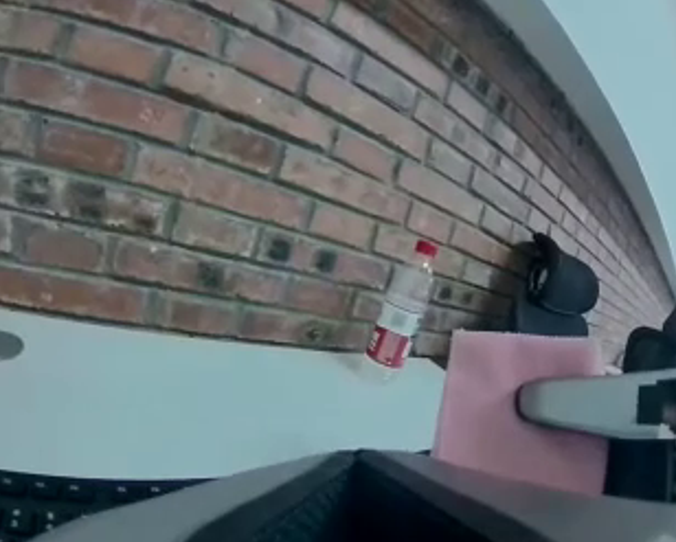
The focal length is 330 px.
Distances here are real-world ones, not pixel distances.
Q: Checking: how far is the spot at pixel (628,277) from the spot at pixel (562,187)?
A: 938 millimeters
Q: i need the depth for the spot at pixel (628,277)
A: 1273 millimeters
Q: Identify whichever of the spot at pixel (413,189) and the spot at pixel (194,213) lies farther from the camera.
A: the spot at pixel (413,189)
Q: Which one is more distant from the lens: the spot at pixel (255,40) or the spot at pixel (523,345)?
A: the spot at pixel (255,40)
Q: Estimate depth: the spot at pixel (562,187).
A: 795 millimeters
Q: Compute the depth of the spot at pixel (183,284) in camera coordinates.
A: 425 millimeters
